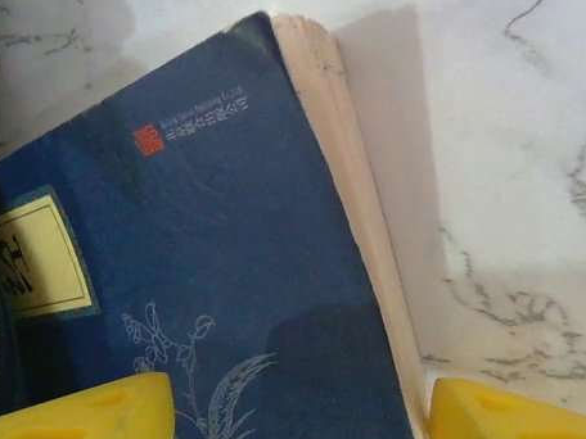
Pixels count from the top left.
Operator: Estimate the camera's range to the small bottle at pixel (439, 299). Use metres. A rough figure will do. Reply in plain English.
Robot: The camera can't see the small bottle from here.
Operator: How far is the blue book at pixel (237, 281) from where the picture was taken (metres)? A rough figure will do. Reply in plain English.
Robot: The blue book at pixel (237, 281) has a depth from the camera of 0.10 meters.
